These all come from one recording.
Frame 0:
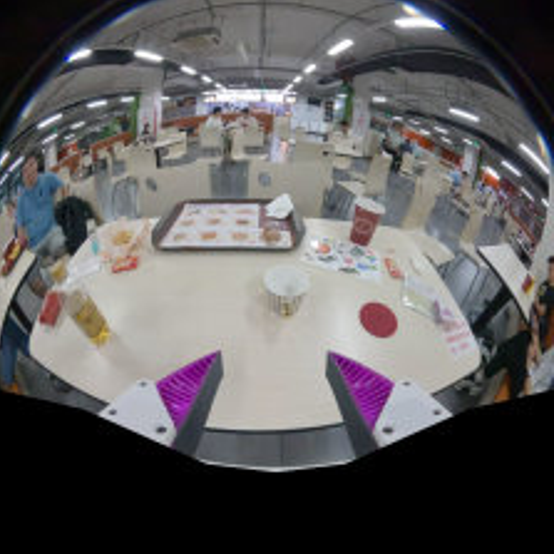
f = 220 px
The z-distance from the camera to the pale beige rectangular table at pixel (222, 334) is 36 centimeters.
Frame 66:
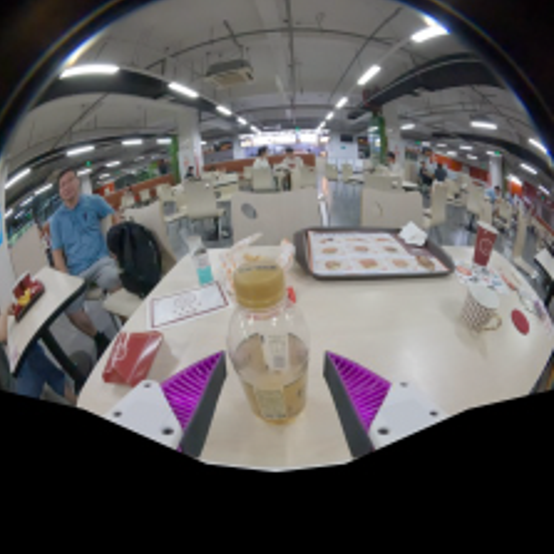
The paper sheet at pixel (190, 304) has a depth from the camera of 41 centimeters.
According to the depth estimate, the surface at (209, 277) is 46 centimeters from the camera.
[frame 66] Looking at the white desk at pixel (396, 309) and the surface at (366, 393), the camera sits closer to the surface at (366, 393).
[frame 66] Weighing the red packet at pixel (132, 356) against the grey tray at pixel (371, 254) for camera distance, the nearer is the red packet.
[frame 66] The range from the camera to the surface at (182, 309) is 39 centimeters.
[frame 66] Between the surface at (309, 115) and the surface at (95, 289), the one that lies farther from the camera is the surface at (309, 115).
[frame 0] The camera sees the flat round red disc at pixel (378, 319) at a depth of 41 centimeters.
